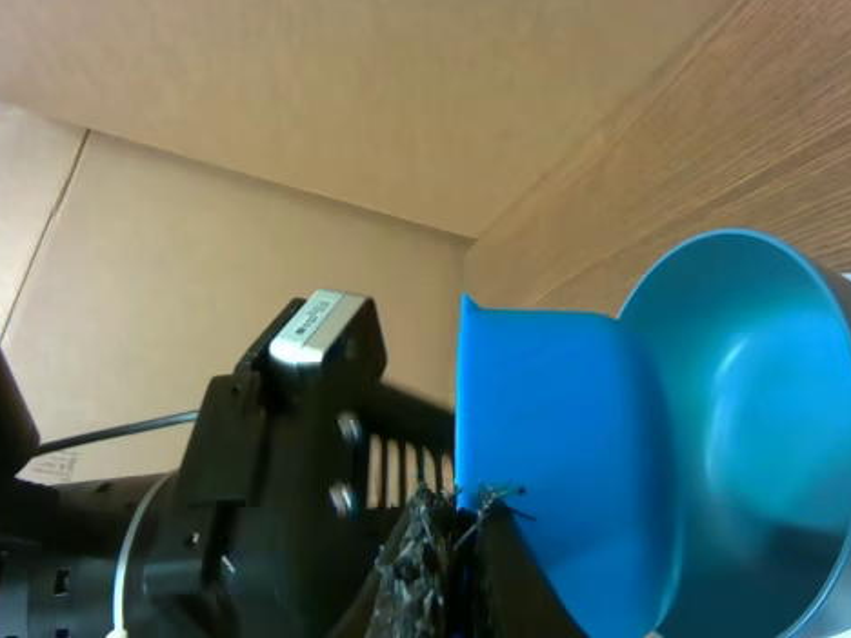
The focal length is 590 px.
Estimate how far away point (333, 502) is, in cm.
14.5
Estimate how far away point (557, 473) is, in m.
0.11
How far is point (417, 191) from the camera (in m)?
0.84
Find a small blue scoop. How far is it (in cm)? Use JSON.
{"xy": [564, 431], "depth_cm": 11.6}
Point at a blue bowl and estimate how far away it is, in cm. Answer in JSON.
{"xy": [811, 458], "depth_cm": 25.4}
